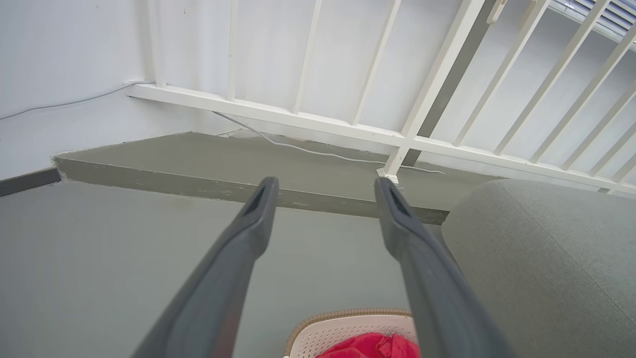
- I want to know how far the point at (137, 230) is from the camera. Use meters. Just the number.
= 0.582
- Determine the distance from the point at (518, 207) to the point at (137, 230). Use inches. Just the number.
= 34.4
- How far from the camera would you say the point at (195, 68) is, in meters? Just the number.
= 0.734
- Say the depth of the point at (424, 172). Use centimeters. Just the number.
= 102.7
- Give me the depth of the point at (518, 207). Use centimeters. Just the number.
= 50.5
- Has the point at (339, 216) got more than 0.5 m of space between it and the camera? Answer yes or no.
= Yes.
